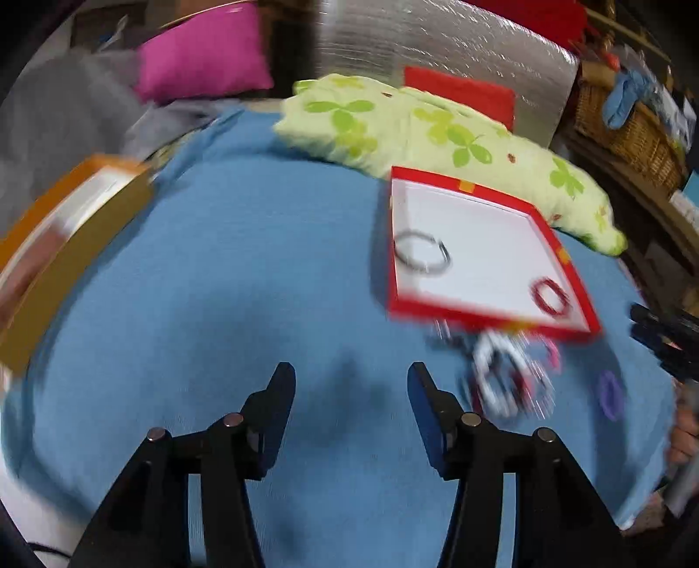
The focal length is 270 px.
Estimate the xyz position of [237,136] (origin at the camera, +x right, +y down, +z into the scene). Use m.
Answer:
(-0.224, -0.327, 0.429)

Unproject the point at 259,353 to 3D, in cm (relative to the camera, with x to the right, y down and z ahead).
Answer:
(-6.6, 3.9, 18.7)

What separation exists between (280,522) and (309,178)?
412mm

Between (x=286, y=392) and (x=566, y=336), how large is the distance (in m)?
0.28

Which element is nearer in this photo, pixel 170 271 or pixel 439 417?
pixel 439 417

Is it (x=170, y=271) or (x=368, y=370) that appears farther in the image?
(x=170, y=271)

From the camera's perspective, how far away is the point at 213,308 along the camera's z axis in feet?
0.68

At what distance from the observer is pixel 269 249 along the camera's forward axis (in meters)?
0.26

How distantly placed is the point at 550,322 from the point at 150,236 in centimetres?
48.4

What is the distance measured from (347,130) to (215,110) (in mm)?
395

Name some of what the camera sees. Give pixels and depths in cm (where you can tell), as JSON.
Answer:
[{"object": "red bead bracelet", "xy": [551, 297]}, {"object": "red box", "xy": [489, 321], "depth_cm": 21.1}, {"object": "blue blanket", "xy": [219, 284], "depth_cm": 22.2}, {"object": "green-patterned pillow", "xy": [437, 131], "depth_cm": 36.6}, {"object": "orange box", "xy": [66, 245]}, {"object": "silver bangle", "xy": [422, 254]}]

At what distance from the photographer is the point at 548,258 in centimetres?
31.6

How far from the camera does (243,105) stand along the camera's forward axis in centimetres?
48.4

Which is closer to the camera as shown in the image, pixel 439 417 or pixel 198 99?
pixel 439 417

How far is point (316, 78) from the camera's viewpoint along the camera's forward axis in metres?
0.75

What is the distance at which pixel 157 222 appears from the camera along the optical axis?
27.7cm

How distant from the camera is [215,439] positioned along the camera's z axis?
0.213ft

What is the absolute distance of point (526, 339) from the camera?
219 mm
